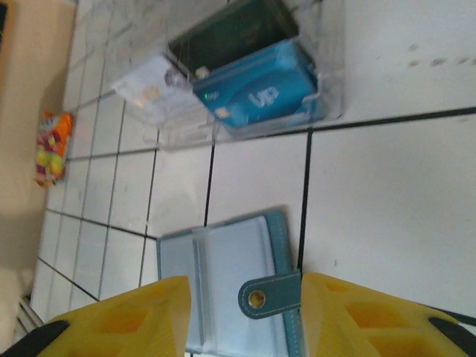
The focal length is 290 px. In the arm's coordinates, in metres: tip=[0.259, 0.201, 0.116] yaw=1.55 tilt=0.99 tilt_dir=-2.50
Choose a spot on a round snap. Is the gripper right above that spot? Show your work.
Round snap: pixel (259, 298)
Going straight down, the gripper lands at: (368, 274)
Gap right in the picture ≈ -0.048 m
Gap up in the picture ≈ -0.012 m
Picture right, in the arm's axes = (cos(yaw), sin(yaw)) = (cos(1.55), sin(1.55)) = (0.021, 1.000)
Picture up, in the arm's axes = (-sin(yaw), cos(yaw)) = (-1.000, 0.021)
Move = gap right × picture right + gap up × picture up = -0.048 × (0.021, 1.000) + (-0.012) × (-1.000, 0.021) = (0.011, -0.048) m
Goal = tip + move = (0.259, 0.201) + (0.011, -0.048) = (0.270, 0.153) m
Distance to move = √(0.011² + (-0.048)²) = 0.049 m
Lined up (within 0.02 m)? 0.049 ≥ 0.02, so no
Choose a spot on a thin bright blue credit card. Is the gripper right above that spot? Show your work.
Thin bright blue credit card: pixel (260, 97)
Going straight down, the gripper lands at: (368, 274)
Gap right in the picture ≈ -0.043 m
Gap up in the picture ≈ 0.115 m
Picture right, in the arm's axes = (cos(yaw), sin(yaw)) = (cos(1.55), sin(1.55)) = (0.021, 1.000)
Picture up, in the arm's axes = (-sin(yaw), cos(yaw)) = (-1.000, 0.021)
Move = gap right × picture right + gap up × picture up = -0.043 × (0.021, 1.000) + 0.115 × (-1.000, 0.021) = (-0.116, -0.041) m
Goal = tip + move = (0.259, 0.201) + (-0.116, -0.041) = (0.143, 0.160) m
Distance to move = √((-0.116)² + (-0.041)²) = 0.123 m
Lined up (within 0.02 m)? 0.123 ≥ 0.02, so no
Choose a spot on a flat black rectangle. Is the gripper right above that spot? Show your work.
Flat black rectangle: pixel (230, 30)
Going straight down, the gripper lands at: (368, 274)
Gap right in the picture ≈ -0.035 m
Gap up in the picture ≈ 0.141 m
Picture right, in the arm's axes = (cos(yaw), sin(yaw)) = (cos(1.55), sin(1.55)) = (0.021, 1.000)
Picture up, in the arm's axes = (-sin(yaw), cos(yaw)) = (-1.000, 0.021)
Move = gap right × picture right + gap up × picture up = -0.035 × (0.021, 1.000) + 0.141 × (-1.000, 0.021) = (-0.142, -0.032) m
Goal = tip + move = (0.259, 0.201) + (-0.142, -0.032) = (0.117, 0.169) m
Distance to move = √((-0.142)² + (-0.032)²) = 0.146 m
Lined up (within 0.02 m)? 0.146 ≥ 0.02, so no
